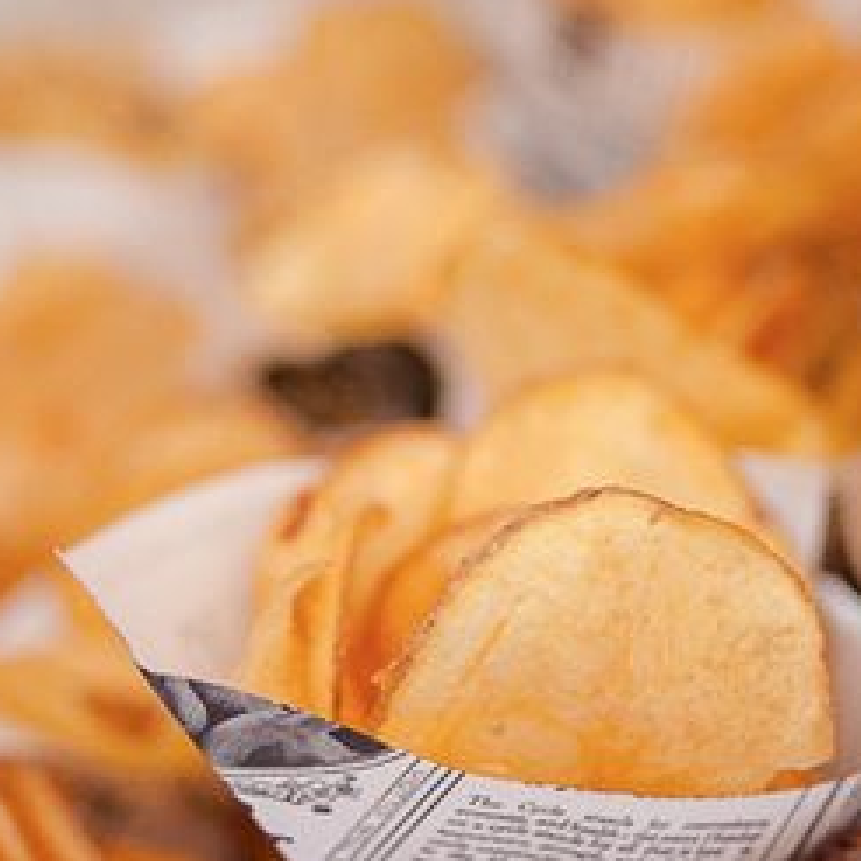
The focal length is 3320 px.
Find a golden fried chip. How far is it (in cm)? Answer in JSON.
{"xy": [621, 656], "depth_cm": 45.2}
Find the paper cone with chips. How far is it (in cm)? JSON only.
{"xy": [523, 666], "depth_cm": 45.0}
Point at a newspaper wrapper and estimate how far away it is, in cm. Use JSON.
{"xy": [456, 820], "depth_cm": 43.5}
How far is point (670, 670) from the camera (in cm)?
45.4
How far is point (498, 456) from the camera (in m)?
0.50
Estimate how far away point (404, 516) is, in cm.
49.9
